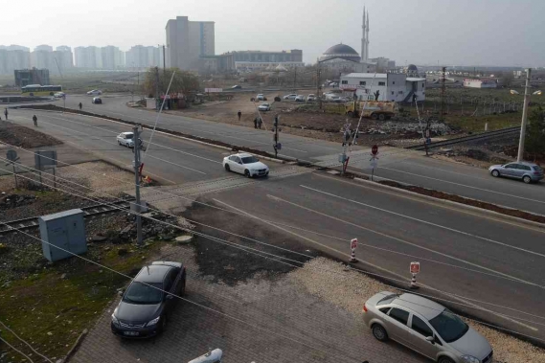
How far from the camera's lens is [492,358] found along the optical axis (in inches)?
423

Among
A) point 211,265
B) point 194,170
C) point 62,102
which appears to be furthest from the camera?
point 62,102

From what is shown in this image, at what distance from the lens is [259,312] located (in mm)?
12809

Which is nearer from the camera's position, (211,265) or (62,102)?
(211,265)

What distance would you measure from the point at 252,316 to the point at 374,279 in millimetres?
4278

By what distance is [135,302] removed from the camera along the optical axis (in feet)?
40.1

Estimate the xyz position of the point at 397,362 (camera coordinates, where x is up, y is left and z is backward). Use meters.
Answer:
(-4.17, -2.87, -10.75)

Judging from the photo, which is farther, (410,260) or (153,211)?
(153,211)

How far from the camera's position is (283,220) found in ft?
65.0

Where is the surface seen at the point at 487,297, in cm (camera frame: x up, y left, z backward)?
(-338, -626, -1343)

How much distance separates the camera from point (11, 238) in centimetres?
1781

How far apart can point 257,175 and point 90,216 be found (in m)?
9.88

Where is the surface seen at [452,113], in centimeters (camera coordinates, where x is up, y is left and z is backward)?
(974, -2580, -6500)

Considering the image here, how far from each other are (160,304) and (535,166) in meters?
24.4

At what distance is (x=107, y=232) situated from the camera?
60.4 feet

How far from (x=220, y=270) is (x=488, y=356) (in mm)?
8303

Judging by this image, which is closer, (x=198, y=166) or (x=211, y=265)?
(x=211, y=265)

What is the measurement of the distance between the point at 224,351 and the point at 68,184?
17.4m

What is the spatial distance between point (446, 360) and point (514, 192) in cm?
1743

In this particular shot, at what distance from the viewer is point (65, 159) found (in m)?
31.7

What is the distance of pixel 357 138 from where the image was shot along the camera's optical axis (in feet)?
139

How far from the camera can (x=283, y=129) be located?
4733 centimetres

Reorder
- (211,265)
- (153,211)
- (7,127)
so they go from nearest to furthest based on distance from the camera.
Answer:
(211,265) < (153,211) < (7,127)
